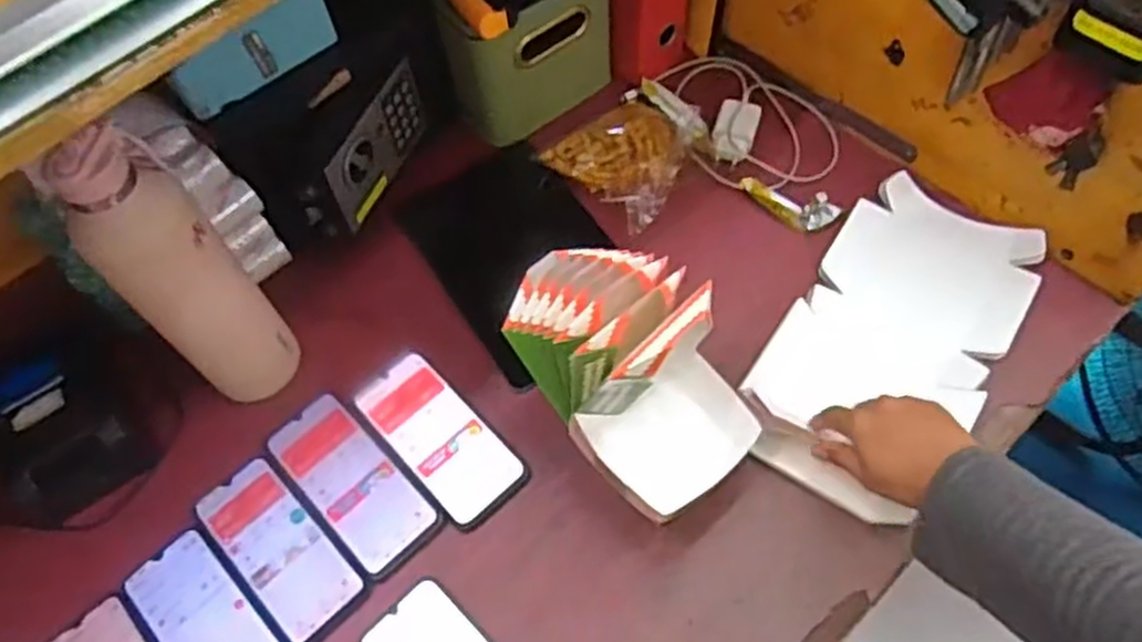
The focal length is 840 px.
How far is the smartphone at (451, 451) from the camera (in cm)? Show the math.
Opposite edges: (386, 371), (499, 503)
True size across the view ≈ 15.3 cm
Apparent size = sqrt((499 - 386)^2 + (503 - 371)^2) = 174 px
Distance = focal length * true size / apparent size = 840 * 15.3 / 174 = 73.9 cm
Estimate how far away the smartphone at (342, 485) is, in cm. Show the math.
Opposite edges: (293, 420), (407, 550)
True size across the view ≈ 14.9 cm
Apparent size = sqrt((407 - 293)^2 + (550 - 420)^2) = 173 px
Distance = focal length * true size / apparent size = 840 * 14.9 / 173 = 72.3 cm
